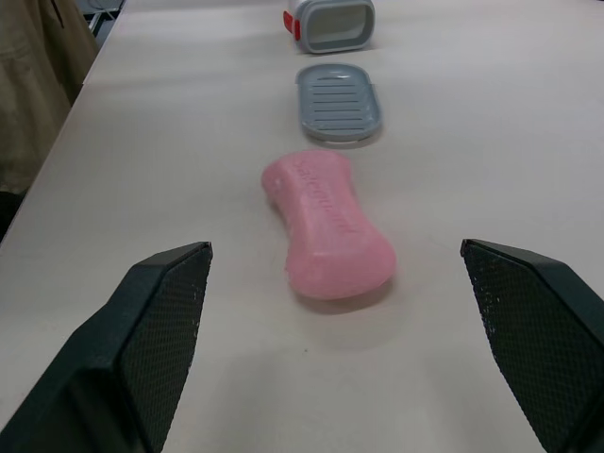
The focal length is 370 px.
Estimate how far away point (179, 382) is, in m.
0.078
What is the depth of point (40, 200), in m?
0.217
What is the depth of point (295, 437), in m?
0.128
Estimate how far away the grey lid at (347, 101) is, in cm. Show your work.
Real span ≈ 5.5 cm
Edges: (301, 106), (376, 99)
Span in pixels = √((376 − 301)² + (106 − 99)²) = 75 px
Depth = focal length × real span ÷ span in pixels = 370 × 5.5 ÷ 75 = 27.1 cm
